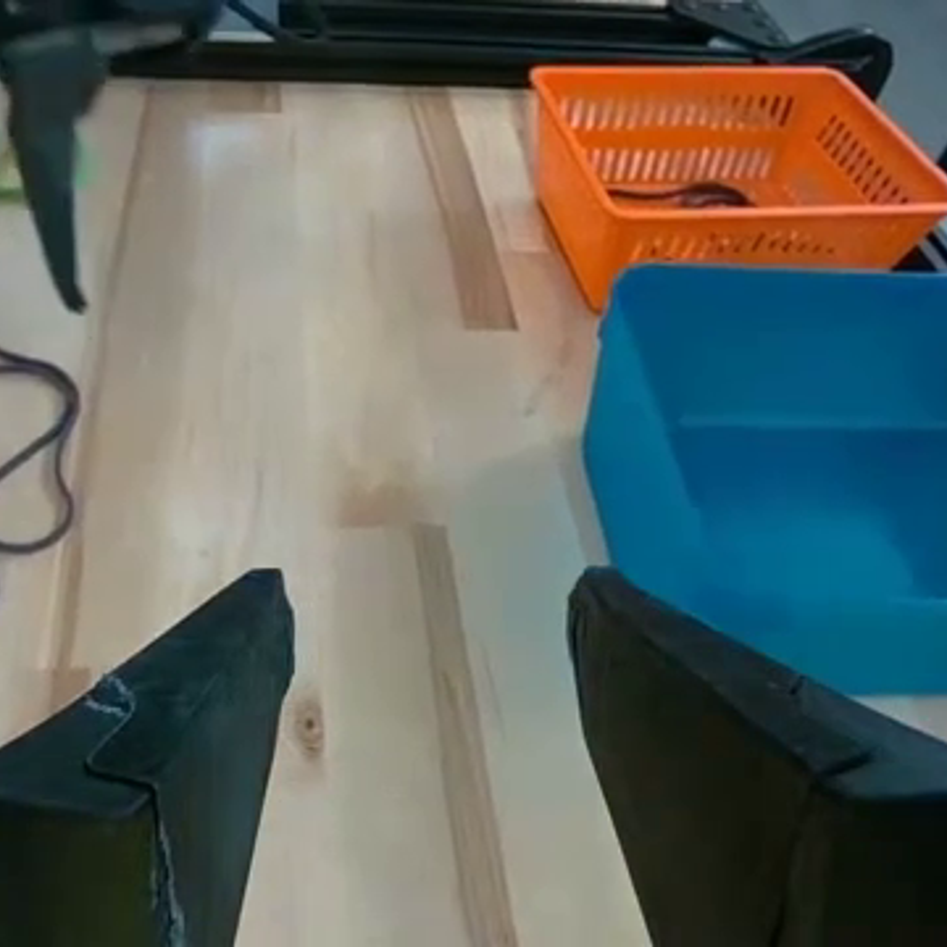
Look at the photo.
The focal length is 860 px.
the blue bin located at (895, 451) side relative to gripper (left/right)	Right.
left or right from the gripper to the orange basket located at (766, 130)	Right.
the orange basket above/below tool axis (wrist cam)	Up: 0.064 m.
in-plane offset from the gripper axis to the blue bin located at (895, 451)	Right: 0.188 m / down: 0.050 m.
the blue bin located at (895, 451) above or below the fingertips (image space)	Above.
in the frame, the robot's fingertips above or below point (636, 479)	Below.
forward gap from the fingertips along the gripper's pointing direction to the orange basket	0.344 m.
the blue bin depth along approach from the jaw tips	0.204 m.
